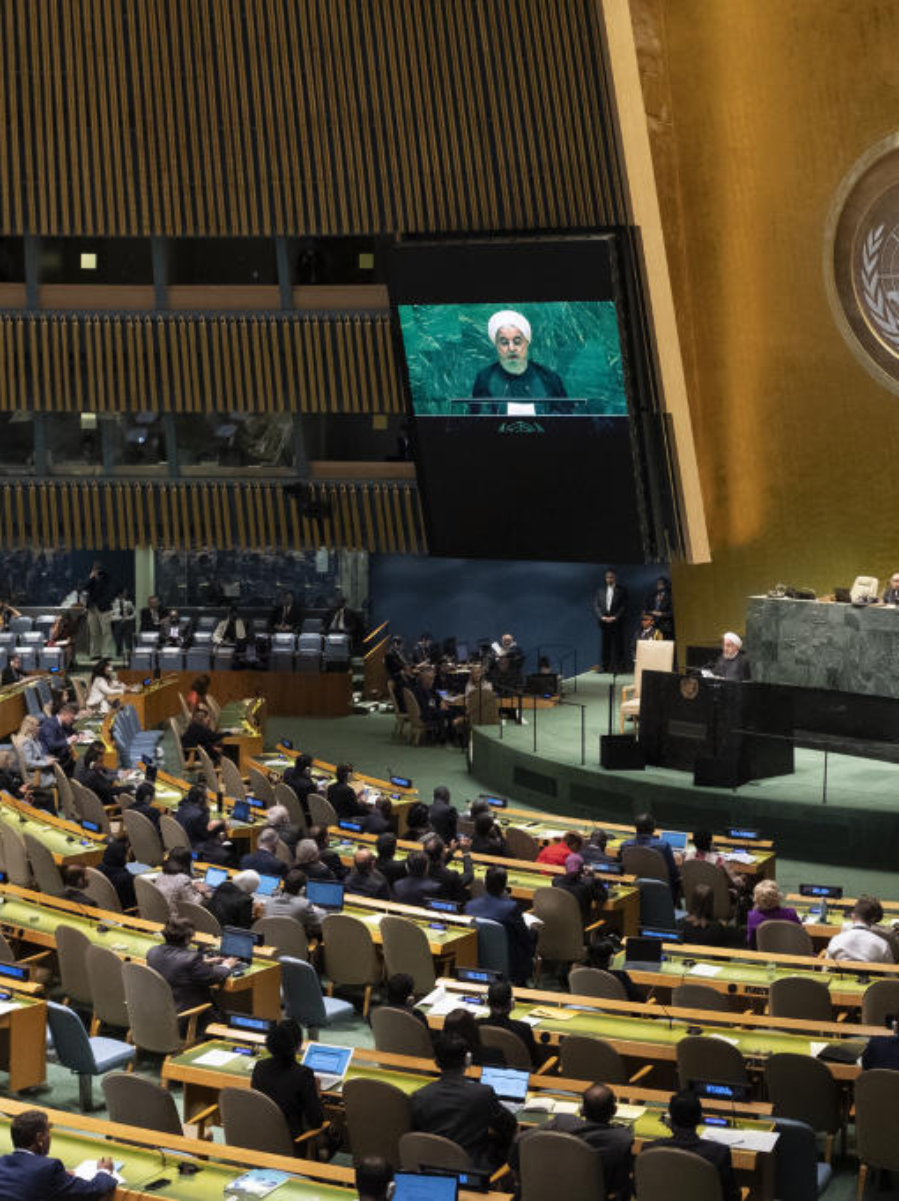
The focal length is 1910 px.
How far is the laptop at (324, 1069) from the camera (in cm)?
912.9
